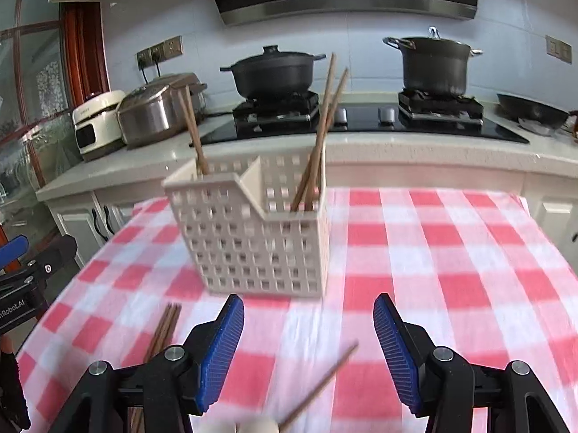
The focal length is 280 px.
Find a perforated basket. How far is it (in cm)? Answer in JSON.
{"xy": [245, 243], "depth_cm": 25.7}
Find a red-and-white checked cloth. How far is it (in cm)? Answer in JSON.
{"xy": [466, 265], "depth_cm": 30.8}
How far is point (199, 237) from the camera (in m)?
0.262
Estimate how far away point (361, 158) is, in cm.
47.4
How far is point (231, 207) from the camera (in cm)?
23.6
